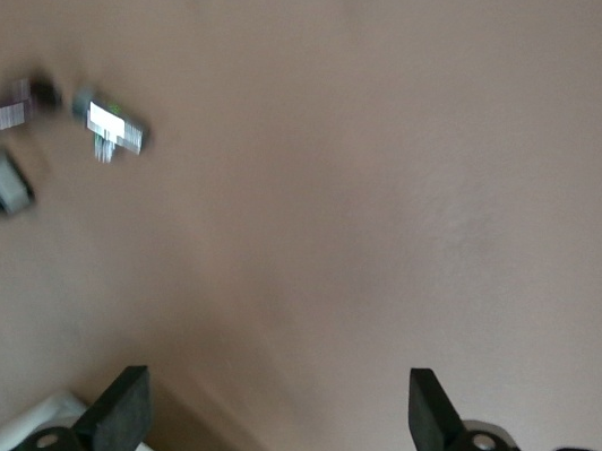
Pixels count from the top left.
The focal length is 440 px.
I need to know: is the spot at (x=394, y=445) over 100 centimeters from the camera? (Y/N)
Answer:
N
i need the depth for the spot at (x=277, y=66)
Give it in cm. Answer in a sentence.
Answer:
The spot at (x=277, y=66) appears at a camera distance of 30.9 centimeters.
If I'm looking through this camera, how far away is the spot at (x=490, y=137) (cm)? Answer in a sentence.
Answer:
The spot at (x=490, y=137) appears at a camera distance of 30.5 centimeters.
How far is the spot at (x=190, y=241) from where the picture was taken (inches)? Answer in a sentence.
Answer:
Measured from the camera, the spot at (x=190, y=241) is 15.7 inches away.
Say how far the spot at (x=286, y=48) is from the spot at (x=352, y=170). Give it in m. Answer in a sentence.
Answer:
The direct distance between the spot at (x=286, y=48) and the spot at (x=352, y=170) works out to 0.100 meters.
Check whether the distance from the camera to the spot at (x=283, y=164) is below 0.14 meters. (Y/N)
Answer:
N
